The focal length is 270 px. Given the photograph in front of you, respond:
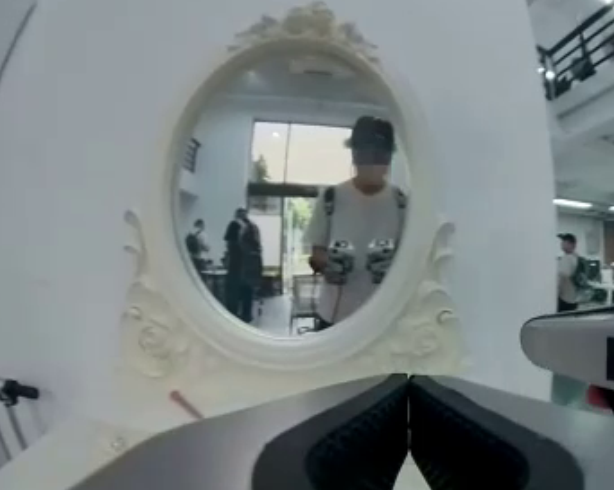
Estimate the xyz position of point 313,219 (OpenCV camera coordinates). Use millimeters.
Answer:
(11, -49, 536)

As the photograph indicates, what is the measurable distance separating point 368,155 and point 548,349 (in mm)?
486

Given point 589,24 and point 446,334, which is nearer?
point 446,334

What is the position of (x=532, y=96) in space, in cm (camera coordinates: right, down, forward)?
(56.3, -41.5, 49.1)

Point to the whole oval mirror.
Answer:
(304,209)

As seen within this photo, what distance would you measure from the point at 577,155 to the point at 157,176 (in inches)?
159.67

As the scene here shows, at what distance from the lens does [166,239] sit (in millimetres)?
511

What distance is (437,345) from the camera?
446 millimetres

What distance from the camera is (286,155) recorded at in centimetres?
54.1

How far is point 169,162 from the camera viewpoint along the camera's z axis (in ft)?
1.687

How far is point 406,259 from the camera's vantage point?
466 millimetres

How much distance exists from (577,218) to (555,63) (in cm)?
251.2

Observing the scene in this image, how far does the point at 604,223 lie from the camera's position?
276.1 centimetres

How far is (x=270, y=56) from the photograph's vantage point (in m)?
0.518

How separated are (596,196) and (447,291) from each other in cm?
483.5

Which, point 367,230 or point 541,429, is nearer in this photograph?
point 541,429

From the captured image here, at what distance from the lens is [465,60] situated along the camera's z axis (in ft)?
1.592

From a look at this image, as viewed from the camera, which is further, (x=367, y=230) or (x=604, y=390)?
(x=367, y=230)
